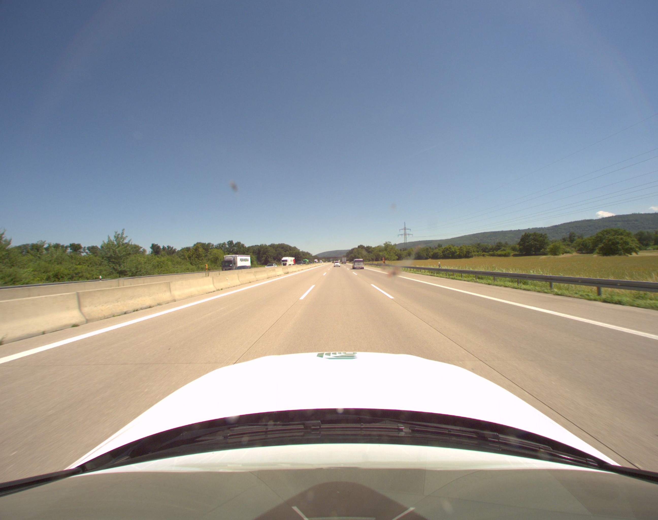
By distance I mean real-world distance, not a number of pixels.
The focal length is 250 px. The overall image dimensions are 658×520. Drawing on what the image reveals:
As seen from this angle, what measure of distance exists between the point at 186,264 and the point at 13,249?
29.5 m

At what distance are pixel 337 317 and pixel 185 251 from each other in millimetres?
65154

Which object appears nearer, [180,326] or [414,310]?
[180,326]

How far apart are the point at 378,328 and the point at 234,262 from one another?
4733 cm

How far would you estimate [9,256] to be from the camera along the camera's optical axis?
26048mm

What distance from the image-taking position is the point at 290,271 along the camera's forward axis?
35.2 m

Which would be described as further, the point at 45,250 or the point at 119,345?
the point at 45,250

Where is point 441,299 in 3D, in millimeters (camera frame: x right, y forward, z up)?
(4075, 9304, -1531)

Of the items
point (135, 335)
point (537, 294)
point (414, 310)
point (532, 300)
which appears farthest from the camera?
point (537, 294)

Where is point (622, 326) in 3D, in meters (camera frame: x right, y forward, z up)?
(6.23, 5.31, -1.45)

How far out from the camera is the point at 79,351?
441cm

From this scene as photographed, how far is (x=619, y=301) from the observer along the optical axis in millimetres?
7996

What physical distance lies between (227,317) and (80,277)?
36.7 m

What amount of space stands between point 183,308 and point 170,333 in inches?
131

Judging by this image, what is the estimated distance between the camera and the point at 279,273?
28939 millimetres

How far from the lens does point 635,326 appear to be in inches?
210

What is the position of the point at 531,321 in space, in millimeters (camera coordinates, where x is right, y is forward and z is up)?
(4705, 5849, -1486)

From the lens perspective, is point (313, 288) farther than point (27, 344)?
Yes

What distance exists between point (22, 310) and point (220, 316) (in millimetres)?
3944

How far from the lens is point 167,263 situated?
48.1 m

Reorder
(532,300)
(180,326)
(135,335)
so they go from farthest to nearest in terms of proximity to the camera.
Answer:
(532,300)
(180,326)
(135,335)

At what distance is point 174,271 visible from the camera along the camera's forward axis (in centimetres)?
4760

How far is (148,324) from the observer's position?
6218 millimetres
